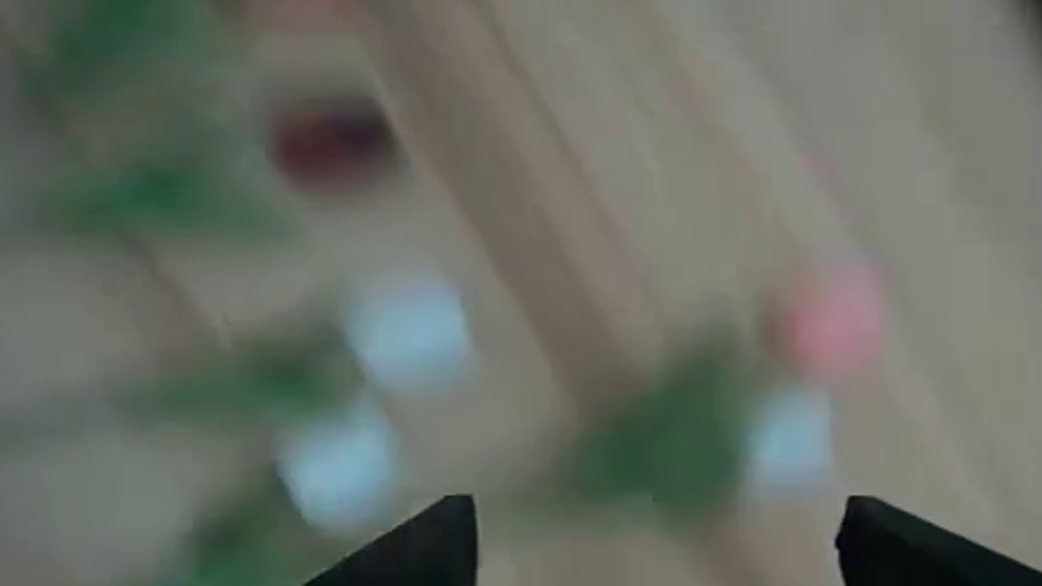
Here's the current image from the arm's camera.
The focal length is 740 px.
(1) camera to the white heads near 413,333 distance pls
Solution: around 11.4 in
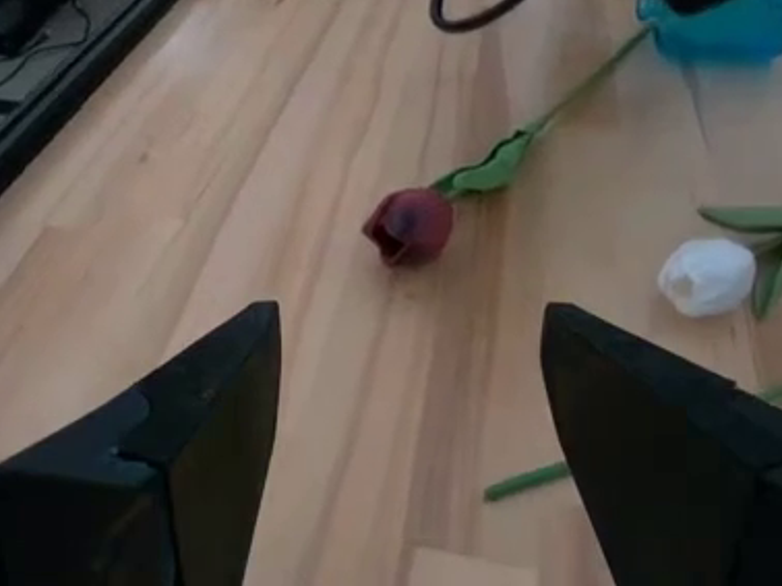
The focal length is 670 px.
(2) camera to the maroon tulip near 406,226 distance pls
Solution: around 12.0 in
